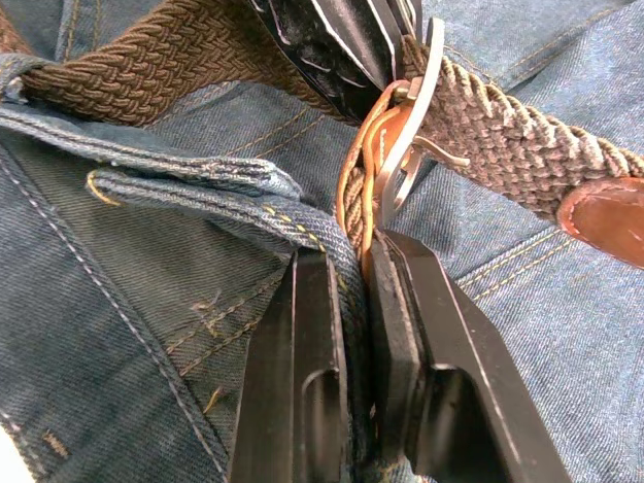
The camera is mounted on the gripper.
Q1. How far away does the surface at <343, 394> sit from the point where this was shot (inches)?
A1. 2.4 in

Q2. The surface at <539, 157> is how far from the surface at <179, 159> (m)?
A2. 0.077 m

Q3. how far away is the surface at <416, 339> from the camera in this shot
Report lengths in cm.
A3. 6.1 cm

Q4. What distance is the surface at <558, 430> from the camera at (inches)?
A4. 4.8 in

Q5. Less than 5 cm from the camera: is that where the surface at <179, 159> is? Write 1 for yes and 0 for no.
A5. 0

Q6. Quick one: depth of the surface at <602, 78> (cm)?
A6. 17.4 cm

